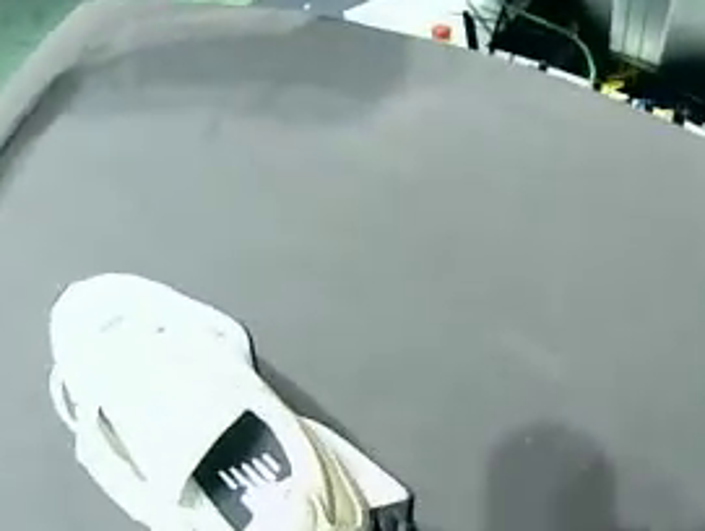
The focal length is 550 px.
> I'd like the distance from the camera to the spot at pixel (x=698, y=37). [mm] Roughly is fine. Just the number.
585
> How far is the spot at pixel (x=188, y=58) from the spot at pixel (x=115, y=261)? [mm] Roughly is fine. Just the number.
246
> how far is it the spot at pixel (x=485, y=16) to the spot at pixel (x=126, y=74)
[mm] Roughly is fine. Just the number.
510
